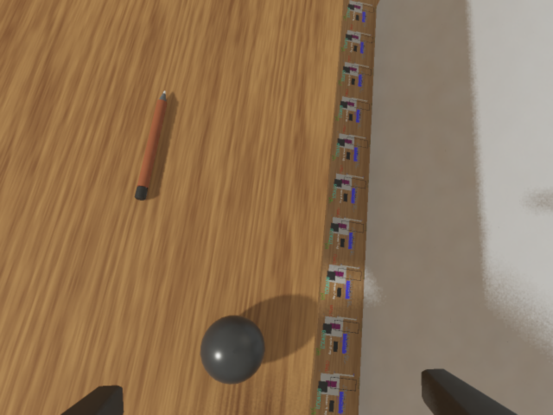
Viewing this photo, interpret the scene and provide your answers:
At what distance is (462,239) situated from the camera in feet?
2.186

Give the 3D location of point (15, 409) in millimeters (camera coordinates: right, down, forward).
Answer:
(-165, 128, 222)

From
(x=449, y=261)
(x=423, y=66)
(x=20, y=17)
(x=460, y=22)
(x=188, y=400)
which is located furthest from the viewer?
(x=423, y=66)

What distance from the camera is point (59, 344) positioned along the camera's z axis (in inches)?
9.29

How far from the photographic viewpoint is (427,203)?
80.9 cm

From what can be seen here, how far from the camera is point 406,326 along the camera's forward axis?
807 millimetres

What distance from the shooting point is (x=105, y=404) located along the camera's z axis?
9.3 cm

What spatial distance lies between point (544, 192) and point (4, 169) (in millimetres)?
640

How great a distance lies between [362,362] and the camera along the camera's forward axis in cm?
100.2

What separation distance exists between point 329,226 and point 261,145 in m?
0.843

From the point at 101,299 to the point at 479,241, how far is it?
0.611 metres

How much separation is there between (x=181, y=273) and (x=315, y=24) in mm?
276

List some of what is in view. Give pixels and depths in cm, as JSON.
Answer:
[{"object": "pen", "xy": [151, 149], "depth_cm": 27.8}, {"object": "ball", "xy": [232, 349], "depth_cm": 21.3}]

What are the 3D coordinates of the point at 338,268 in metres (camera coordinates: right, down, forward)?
(0.191, 0.188, 1.084)

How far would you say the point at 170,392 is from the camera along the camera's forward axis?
239mm

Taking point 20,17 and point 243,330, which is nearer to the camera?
point 243,330

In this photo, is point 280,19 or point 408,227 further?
point 408,227

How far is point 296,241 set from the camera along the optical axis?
285 millimetres
